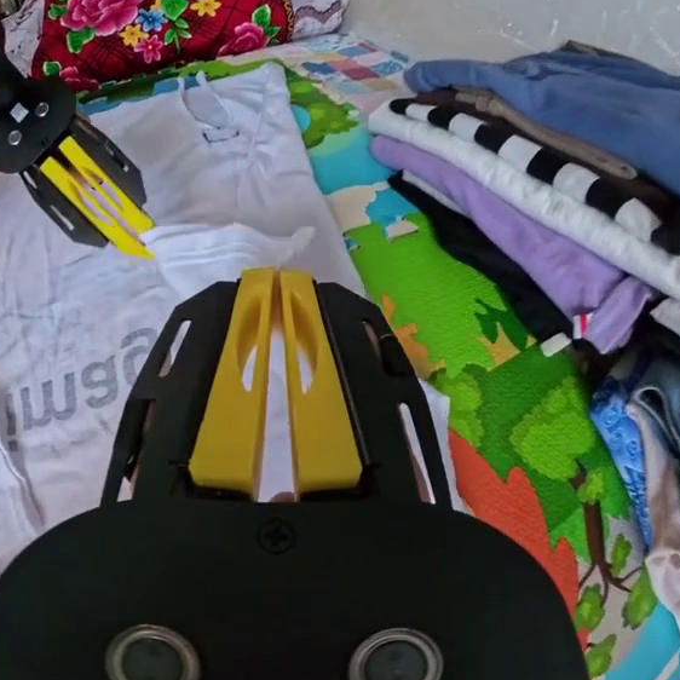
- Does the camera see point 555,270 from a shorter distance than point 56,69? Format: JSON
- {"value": true}
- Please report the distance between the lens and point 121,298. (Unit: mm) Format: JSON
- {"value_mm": 245}
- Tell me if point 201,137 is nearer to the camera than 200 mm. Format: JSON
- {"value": false}
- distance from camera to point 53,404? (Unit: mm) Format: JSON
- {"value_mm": 195}
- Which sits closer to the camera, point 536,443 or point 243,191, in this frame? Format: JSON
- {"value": "point 536,443"}
